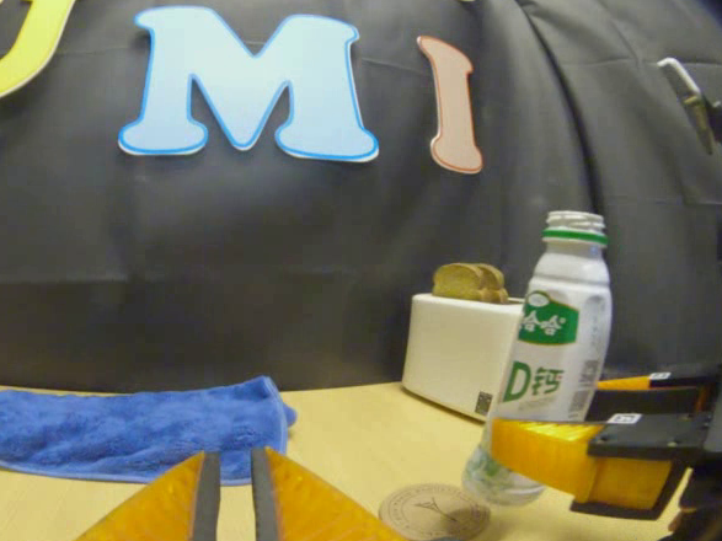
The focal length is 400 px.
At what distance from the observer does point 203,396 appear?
1.463ft

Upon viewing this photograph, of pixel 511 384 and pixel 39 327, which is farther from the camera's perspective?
pixel 39 327

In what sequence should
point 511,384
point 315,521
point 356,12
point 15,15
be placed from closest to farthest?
point 315,521 < point 511,384 < point 15,15 < point 356,12

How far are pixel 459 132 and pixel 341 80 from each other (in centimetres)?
26.5

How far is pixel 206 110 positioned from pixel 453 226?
18.75 inches

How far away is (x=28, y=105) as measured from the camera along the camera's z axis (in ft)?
1.283

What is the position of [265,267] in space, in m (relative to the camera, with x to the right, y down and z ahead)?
(-0.138, -0.005, 0.564)

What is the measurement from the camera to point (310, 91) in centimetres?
60.0

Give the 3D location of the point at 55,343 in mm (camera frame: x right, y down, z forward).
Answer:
(-420, 120, 430)

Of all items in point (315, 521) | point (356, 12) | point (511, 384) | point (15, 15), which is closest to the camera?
point (315, 521)

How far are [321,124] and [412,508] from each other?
59.8 cm

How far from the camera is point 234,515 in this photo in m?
0.256

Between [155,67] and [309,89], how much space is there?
25.4 cm

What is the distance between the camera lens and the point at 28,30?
1.162 ft

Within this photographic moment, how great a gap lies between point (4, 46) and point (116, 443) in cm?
69.5

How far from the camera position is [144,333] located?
48.9cm

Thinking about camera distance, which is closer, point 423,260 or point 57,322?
point 57,322

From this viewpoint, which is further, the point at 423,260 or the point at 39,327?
the point at 423,260

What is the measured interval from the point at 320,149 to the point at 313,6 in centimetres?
37.8

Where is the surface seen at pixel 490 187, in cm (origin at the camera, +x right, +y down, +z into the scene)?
(27.3, -18.6, 76.9)

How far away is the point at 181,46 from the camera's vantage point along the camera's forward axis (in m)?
0.509

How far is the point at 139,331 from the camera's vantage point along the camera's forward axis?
486 millimetres

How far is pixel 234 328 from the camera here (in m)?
0.547
